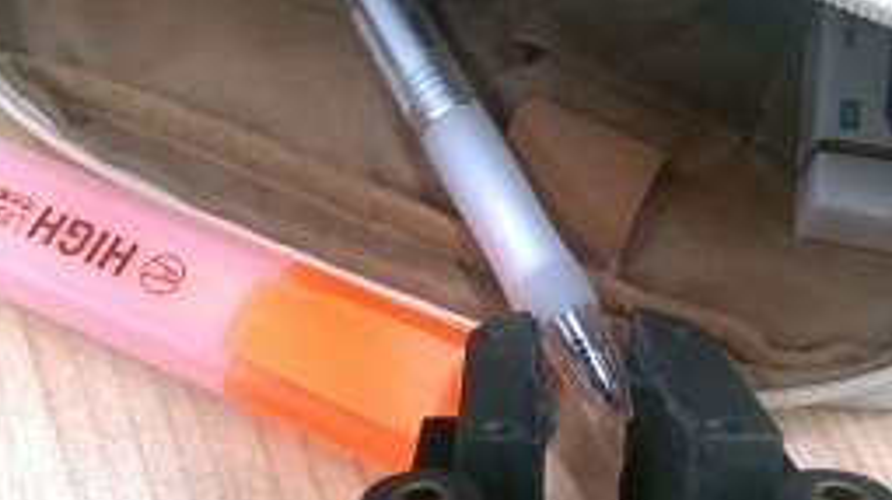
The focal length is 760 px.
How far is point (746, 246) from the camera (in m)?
0.12
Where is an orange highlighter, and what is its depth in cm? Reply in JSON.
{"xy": [264, 323], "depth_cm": 11.8}
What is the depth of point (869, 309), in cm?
11.6
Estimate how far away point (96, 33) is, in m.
0.14
